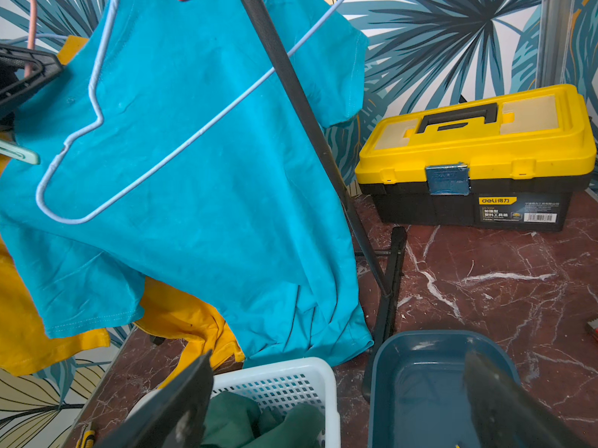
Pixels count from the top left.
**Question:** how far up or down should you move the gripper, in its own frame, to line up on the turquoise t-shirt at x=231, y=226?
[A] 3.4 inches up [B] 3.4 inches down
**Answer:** [B] 3.4 inches down

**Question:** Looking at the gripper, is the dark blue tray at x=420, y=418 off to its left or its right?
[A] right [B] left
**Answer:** [A] right

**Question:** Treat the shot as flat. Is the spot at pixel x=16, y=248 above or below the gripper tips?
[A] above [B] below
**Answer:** [A] above

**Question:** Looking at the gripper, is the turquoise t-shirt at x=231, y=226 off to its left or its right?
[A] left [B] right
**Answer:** [A] left

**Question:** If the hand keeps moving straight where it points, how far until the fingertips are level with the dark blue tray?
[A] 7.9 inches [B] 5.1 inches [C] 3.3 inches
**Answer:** [B] 5.1 inches

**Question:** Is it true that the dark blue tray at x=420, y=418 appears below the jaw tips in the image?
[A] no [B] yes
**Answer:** [B] yes

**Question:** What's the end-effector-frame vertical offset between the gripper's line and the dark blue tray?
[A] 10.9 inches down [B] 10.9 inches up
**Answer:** [A] 10.9 inches down

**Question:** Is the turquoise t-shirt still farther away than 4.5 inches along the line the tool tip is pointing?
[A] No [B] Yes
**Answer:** [B] Yes

